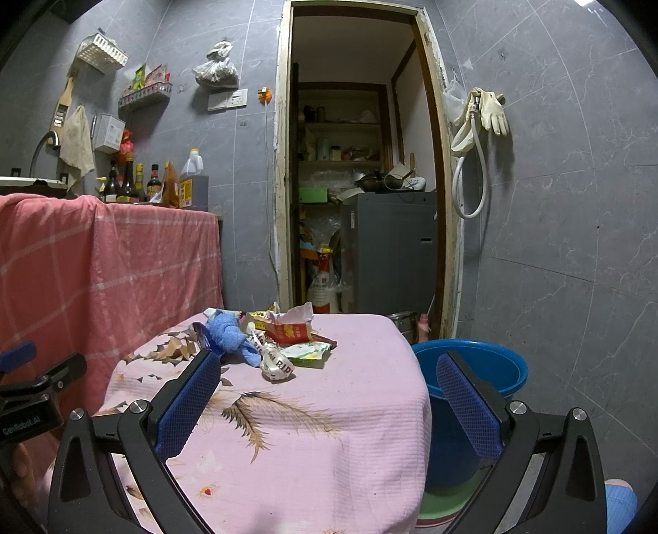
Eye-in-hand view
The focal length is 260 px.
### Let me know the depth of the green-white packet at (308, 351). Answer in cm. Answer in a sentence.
Measured from the camera, the green-white packet at (308, 351) is 34.7 centimetres away.

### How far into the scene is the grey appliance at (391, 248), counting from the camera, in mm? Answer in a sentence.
The distance between the lens and the grey appliance at (391, 248) is 1364 millimetres.

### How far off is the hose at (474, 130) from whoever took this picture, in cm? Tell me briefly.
The hose at (474, 130) sits 77.2 centimetres from the camera.

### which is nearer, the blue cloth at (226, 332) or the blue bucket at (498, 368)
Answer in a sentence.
For the blue cloth at (226, 332) versus the blue bucket at (498, 368), closer to the camera is the blue cloth.

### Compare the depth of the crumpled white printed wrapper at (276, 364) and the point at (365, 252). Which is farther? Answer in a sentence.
Checking the crumpled white printed wrapper at (276, 364) against the point at (365, 252), the farther from the camera turns out to be the point at (365, 252).

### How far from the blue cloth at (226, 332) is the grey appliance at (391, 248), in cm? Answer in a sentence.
The segment joining the grey appliance at (391, 248) and the blue cloth at (226, 332) has a length of 115.6 centimetres.

